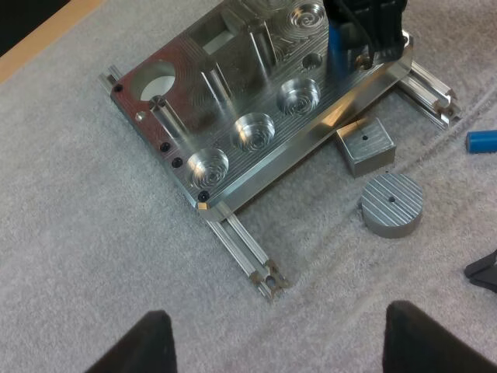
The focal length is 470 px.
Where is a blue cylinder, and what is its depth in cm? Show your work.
Position in the image: (482, 141)
Opposite edges: (481, 131), (481, 152)
Size in the image = 152 - 131 = 21 px
True size ≈ 1.8 cm
Depth = focal length · true size / size in the image = 470 · 1.8 / 21 = 40.3 cm
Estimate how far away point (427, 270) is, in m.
0.393
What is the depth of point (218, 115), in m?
0.436
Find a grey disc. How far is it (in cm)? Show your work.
Position in the image: (392, 197)
Opposite edges: (392, 174), (392, 238)
Size in the image = 238 - 174 = 64 px
True size ≈ 5.4 cm
Depth = focal length · true size / size in the image = 470 · 5.4 / 64 = 39.7 cm
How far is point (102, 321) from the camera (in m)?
0.441
